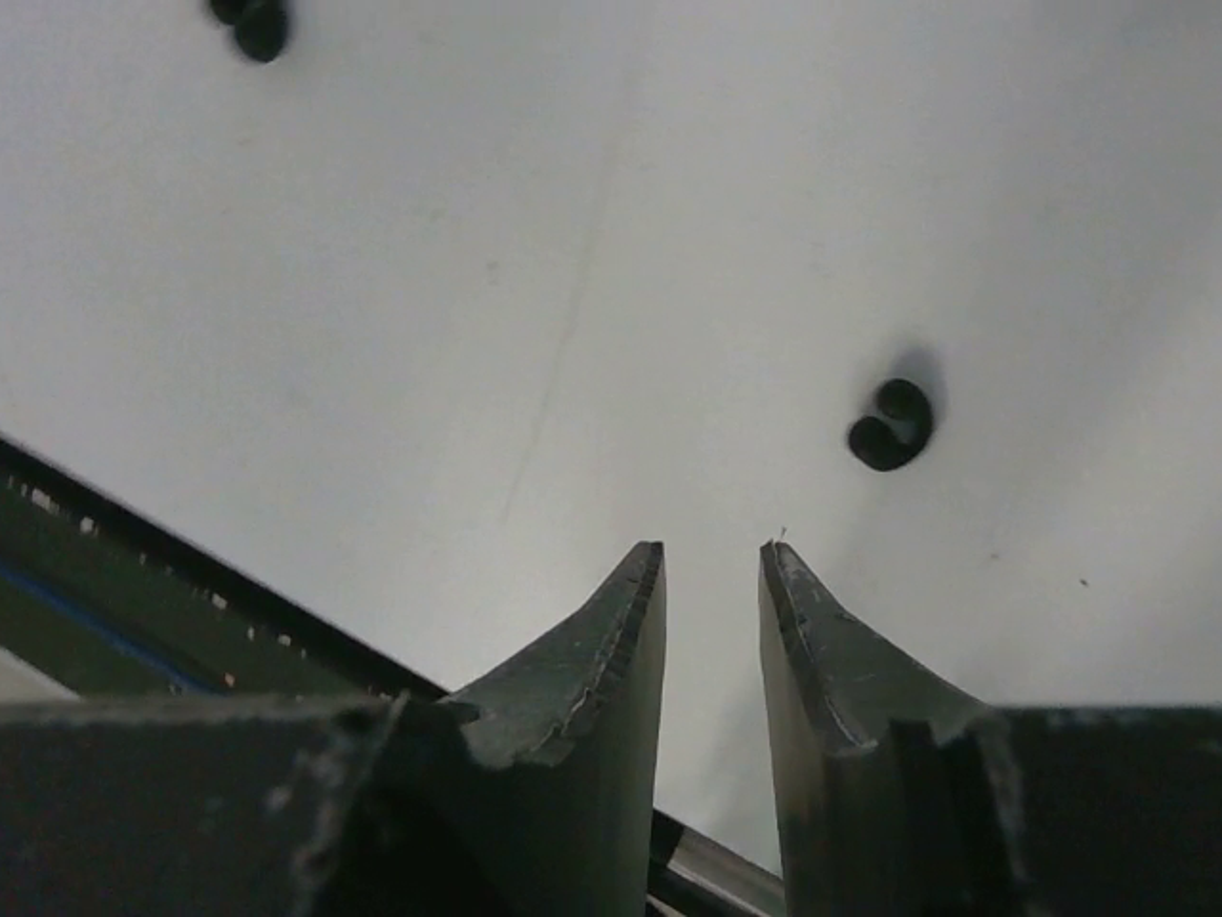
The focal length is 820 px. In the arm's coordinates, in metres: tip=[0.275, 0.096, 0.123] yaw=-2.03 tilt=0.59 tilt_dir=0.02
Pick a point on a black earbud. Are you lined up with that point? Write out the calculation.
Black earbud: at (879, 447)
Spot straight below the gripper: (823, 393)
Offset right in the picture: about 0.018 m
Offset up in the picture: about -0.012 m
Picture right, in the arm's axes = (cos(yaw), sin(yaw)) = (cos(-2.03), sin(-2.03)) = (-0.443, -0.896)
Picture up, in the arm's axes = (-sin(yaw), cos(yaw)) = (0.896, -0.443)
Move = offset right * picture right + offset up * picture up = 0.018 * (-0.443, -0.896) + (-0.012) * (0.896, -0.443) = (-0.019, -0.011) m
Goal = tip + move = (0.275, 0.096) + (-0.019, -0.011) = (0.256, 0.085) m
Length of the move = sqrt((-0.019)^2 + (-0.011)^2) = 0.022 m
Lined up (within 0.02 m)? 0.022 >= 0.02, so no
